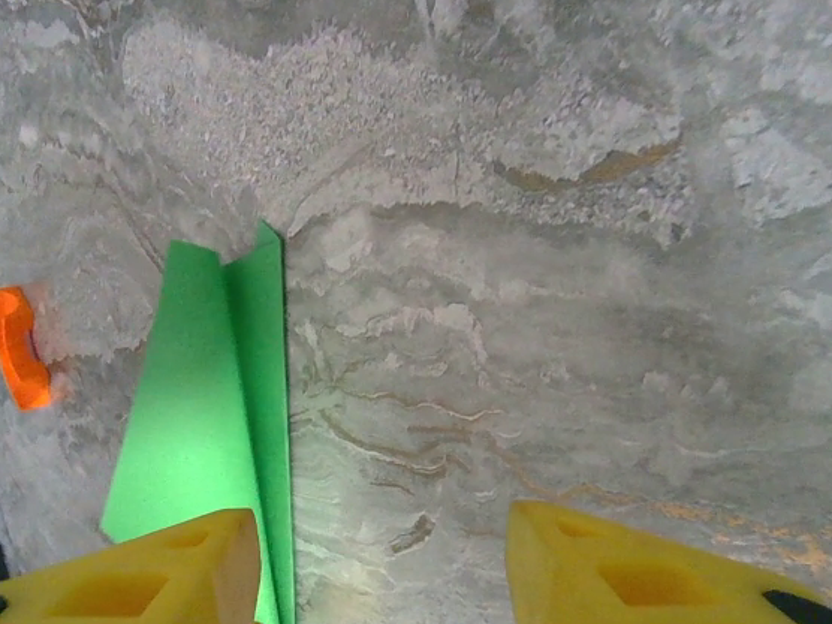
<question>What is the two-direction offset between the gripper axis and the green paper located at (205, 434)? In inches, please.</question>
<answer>2.4 inches to the left, then 2.2 inches down</answer>
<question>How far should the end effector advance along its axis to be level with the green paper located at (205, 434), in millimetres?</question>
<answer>99 millimetres</answer>
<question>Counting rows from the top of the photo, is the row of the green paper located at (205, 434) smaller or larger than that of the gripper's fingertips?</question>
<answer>smaller</answer>
